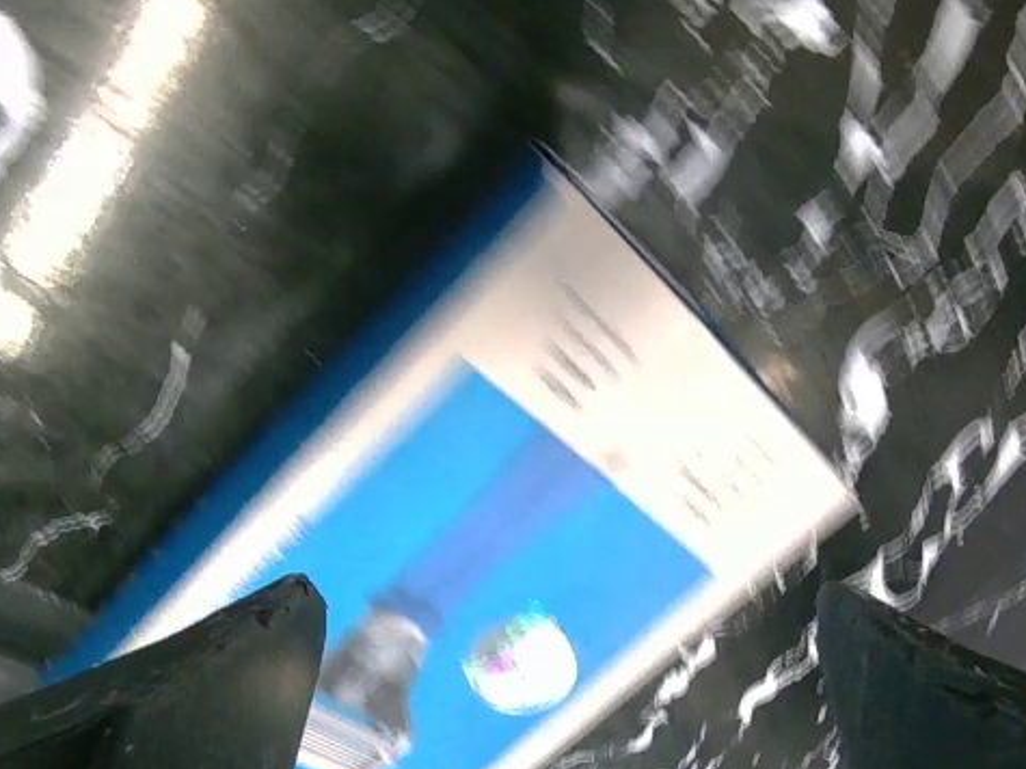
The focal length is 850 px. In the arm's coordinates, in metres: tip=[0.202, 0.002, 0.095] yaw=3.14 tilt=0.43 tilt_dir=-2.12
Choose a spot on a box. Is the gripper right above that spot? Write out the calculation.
Box: pixel (536, 478)
Where the gripper would land: (526, 464)
Error right in the picture ≈ 0.003 m
Error up in the picture ≈ -0.004 m
Picture right, in the arm's axes = (cos(yaw), sin(yaw)) = (cos(3.14), sin(3.14)) = (-1.000, 0.002)
Picture up, in the arm's axes = (-sin(yaw), cos(yaw)) = (-0.002, -1.000)
Move = error right × picture right + error up × picture up = 0.003 × (-1.000, 0.002) + (-0.004) × (-0.002, -1.000) = (-0.003, 0.004) m
New position = tip + move = (0.202, 0.002) + (-0.003, 0.004) = (0.199, 0.006) m
Distance to move = √((-0.003)² + 0.004²) = 0.005 m
Lined up (within 0.02 m)? 0.005 < 0.02, so yes
